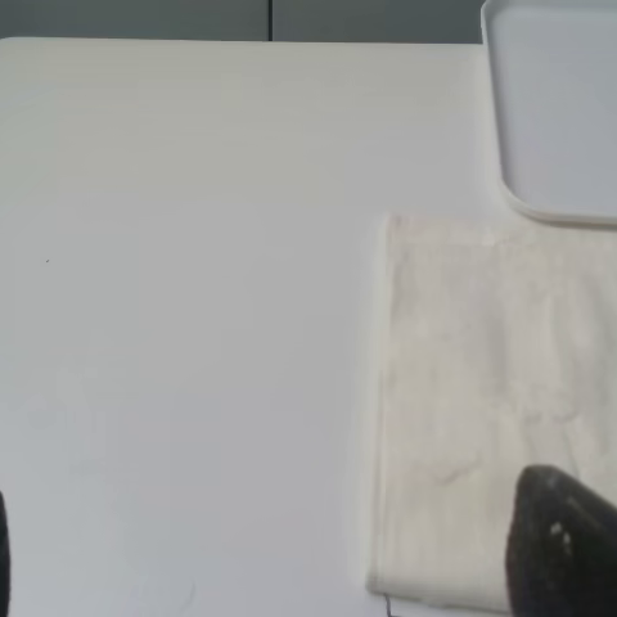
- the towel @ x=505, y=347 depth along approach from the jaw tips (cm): 31.5
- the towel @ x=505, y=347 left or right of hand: right
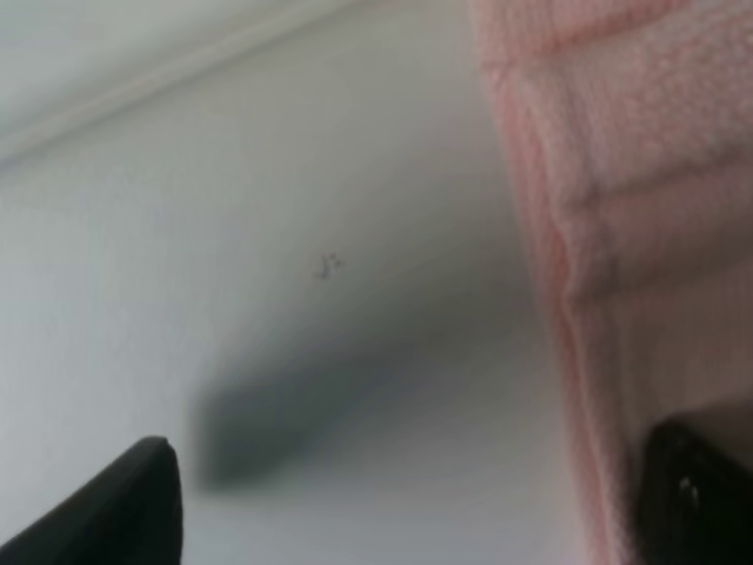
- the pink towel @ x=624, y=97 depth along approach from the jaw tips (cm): 0.6
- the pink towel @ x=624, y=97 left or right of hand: right
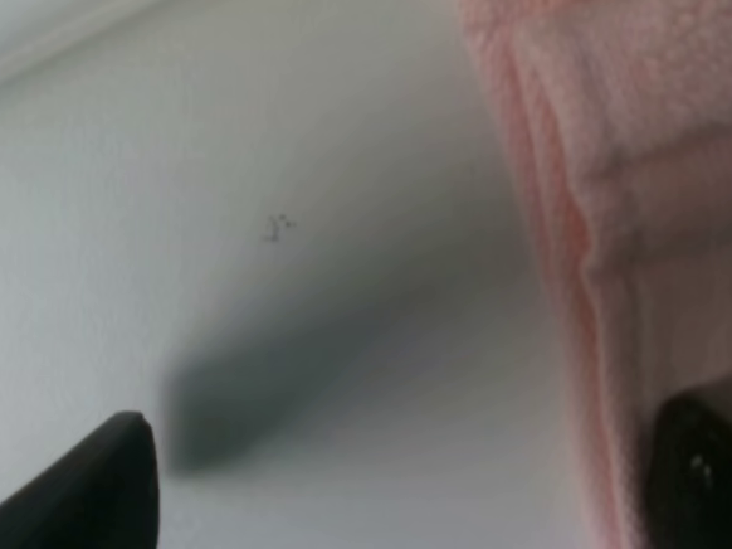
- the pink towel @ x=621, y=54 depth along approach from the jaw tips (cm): 0.5
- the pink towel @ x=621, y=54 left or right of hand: right
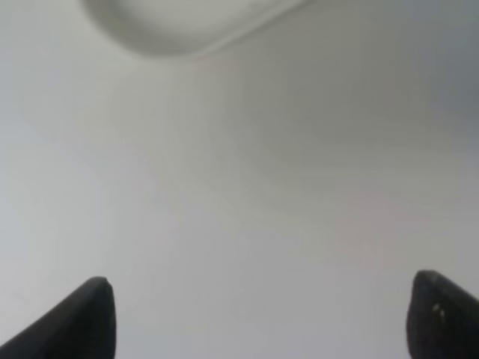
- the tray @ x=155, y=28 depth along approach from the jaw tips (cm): 6.7
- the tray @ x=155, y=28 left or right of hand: left
